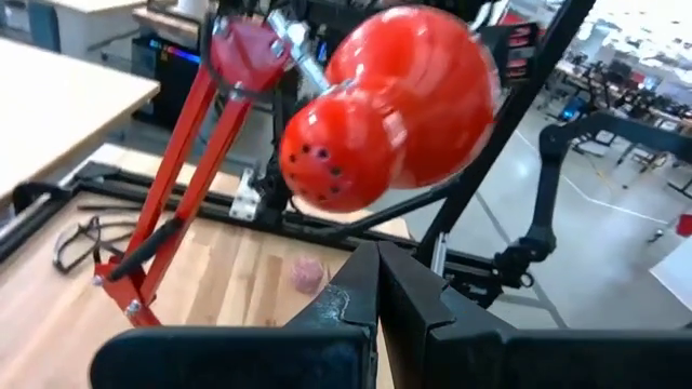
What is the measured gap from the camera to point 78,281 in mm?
527

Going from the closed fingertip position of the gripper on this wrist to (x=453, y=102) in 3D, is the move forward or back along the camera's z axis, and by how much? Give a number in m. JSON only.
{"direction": "forward", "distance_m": 0.084}

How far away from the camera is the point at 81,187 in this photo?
66.7 cm

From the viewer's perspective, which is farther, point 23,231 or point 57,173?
point 57,173

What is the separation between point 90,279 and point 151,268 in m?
0.365

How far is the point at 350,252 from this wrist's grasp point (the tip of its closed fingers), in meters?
0.691

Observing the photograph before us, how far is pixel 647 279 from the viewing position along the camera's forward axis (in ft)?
10.579

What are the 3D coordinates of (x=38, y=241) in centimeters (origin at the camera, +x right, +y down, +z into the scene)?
(-50.1, 7.1, 55.9)

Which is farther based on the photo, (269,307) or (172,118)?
(172,118)

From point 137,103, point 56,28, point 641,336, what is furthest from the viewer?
point 56,28

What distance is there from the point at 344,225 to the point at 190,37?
172.1 cm

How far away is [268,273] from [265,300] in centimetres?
6.4

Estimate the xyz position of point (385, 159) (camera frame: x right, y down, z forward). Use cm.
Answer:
(1.7, -1.7, 15.8)

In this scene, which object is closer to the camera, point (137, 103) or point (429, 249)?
point (429, 249)

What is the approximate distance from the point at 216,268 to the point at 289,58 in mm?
537

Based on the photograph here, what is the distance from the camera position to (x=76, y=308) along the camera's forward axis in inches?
19.44

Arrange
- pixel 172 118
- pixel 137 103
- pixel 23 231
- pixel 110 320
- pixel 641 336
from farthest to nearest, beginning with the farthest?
pixel 172 118, pixel 137 103, pixel 23 231, pixel 110 320, pixel 641 336

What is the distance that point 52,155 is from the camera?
714 mm

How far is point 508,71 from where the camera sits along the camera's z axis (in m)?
0.348

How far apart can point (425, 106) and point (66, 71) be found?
1.259m

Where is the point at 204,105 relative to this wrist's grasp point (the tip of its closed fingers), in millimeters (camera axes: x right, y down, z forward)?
(-96, -75, 101)

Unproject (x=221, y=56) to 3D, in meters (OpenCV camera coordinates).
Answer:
(-0.067, -0.074, 0.184)

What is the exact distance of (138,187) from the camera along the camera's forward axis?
71.7 centimetres

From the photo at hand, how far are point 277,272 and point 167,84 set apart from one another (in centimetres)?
213.5

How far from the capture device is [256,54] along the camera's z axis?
0.598 ft

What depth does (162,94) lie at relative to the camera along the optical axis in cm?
233.2

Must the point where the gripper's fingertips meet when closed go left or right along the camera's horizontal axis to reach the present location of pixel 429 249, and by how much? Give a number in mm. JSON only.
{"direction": "right", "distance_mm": 176}
